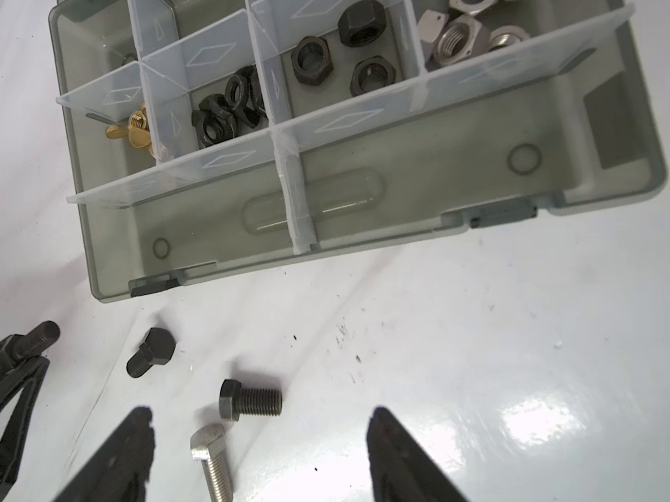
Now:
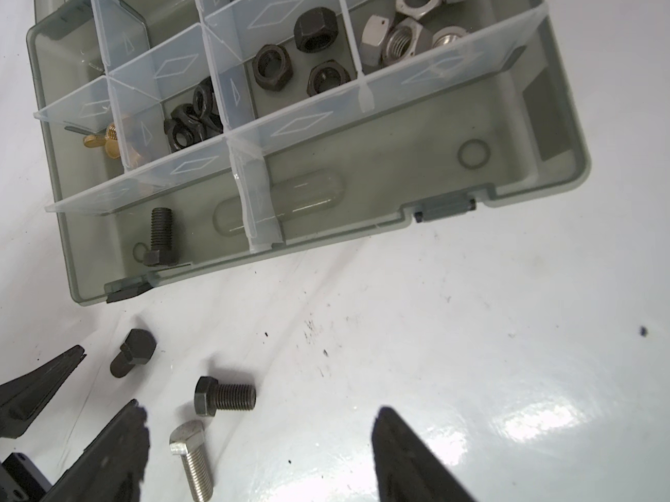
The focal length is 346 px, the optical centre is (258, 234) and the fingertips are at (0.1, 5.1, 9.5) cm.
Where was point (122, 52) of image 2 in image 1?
[153, 37]
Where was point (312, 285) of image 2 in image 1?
[345, 289]
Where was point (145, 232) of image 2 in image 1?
[166, 227]
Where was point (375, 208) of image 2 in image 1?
[416, 212]
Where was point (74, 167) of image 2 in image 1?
[94, 157]
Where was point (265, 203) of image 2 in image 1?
[301, 202]
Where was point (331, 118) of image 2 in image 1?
[379, 116]
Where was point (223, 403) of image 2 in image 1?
[248, 407]
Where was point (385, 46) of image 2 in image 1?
[438, 42]
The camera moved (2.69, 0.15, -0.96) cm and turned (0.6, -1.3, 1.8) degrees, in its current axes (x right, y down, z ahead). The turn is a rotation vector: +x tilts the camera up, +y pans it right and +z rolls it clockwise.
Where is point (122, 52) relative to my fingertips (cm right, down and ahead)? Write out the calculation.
Same point in image 1: (153, 37)
Lens distortion: small
Without the rotation = (153, 37) rotated by (-0.6, 1.3, -1.8) degrees = (156, 46)
Disparity in x = 156 - 122 = 34 px
Pixels from centre = 156 - 258 = -102 px
Depth = (focal length * move right - pixels from centre * move ahead) / disparity = (346 * 2.69 - (-102) * (-0.96)) / 34 = (930.74 - 97.92) / 34 = 832.82 / 34 = 24.5 cm
Right of the camera ≈ -9.6 cm
Down from the camera ≈ -12.0 cm
From the fingertips = (right, down, depth) - fingertips = (-9.6, -12.0, 24.5) - (0.1, 5.1, 9.5) = (-9.7, -17.1, 15.0) cm
Would the fingertips close on that exact spot? no
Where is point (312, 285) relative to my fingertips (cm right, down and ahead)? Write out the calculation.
Same point in image 1: (345, 289)
Lens distortion: small
Without the rotation = (345, 289) rotated by (-0.6, 1.3, -1.8) degrees = (355, 290)
Disparity in x = 355 - 312 = 43 px
Pixels from centre = 355 - 258 = 97 px
Depth = (focal length * move right - pixels from centre * move ahead) / disparity = (346 * 2.69 - 97 * (-0.96)) / 43 = (930.74 - (-93.12)) / 43 = 1023.86 / 43 = 23.8 cm
Right of the camera ≈ 3.6 cm
Down from the camera ≈ 3.3 cm
From the fingertips = (right, down, depth) - fingertips = (3.6, 3.3, 23.8) - (0.1, 5.1, 9.5) = (3.5, -1.8, 14.3) cm
Would the fingertips close on that exact spot? no
